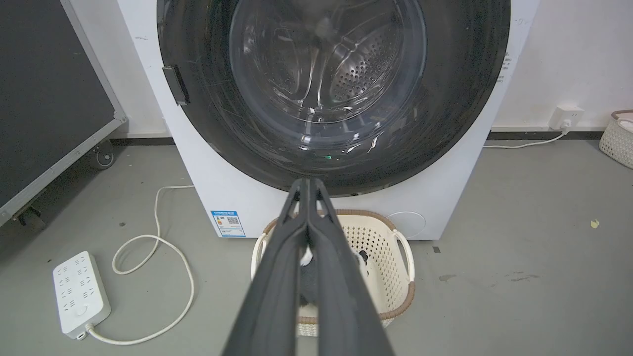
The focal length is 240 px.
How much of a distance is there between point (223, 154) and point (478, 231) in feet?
2.369

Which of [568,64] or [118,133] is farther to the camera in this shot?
[118,133]

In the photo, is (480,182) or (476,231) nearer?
(476,231)

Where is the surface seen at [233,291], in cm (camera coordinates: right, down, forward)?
(-20.2, 29.3, 59.2)

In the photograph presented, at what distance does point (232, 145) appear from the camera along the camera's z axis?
443 mm

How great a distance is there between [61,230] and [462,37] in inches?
48.84

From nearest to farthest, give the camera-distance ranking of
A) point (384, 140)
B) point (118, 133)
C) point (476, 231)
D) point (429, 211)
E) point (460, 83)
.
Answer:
1. point (460, 83)
2. point (384, 140)
3. point (429, 211)
4. point (476, 231)
5. point (118, 133)

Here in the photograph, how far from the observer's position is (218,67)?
1.261 feet

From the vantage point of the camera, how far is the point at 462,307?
0.534 metres

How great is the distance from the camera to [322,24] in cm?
37.7

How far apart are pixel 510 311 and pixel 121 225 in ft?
3.715

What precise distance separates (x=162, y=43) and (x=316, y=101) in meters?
0.260

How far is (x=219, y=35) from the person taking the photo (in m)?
0.360

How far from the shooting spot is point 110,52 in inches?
35.74

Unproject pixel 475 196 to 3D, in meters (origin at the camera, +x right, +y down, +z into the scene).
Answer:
(0.538, 0.078, 0.794)

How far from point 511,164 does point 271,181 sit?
0.957 metres

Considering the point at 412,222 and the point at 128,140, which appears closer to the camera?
the point at 412,222

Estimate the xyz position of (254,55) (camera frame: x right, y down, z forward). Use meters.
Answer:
(-0.102, -0.199, 0.403)

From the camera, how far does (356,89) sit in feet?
1.462

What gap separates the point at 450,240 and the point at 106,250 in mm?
1023

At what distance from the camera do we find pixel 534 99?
91.1 cm

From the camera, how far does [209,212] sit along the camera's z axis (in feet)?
2.014

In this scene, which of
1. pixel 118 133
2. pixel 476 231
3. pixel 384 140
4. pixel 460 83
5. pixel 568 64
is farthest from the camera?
pixel 118 133
